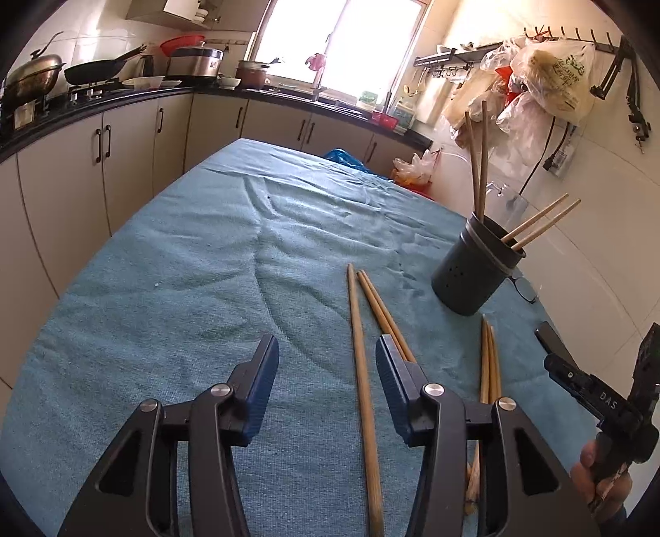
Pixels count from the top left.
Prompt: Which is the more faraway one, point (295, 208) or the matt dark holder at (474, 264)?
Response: Point (295, 208) is further.

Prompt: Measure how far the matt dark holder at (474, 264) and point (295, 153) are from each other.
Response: My estimate is 0.435 m.

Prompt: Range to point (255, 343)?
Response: Close to 0.160 m.

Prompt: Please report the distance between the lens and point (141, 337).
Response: 0.126 m, roughly.

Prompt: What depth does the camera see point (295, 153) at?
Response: About 0.506 m.

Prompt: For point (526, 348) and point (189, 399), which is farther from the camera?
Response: Farther: point (526, 348)

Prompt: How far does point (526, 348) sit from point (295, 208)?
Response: Around 0.373 m, point to point.

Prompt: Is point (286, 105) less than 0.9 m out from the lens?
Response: No

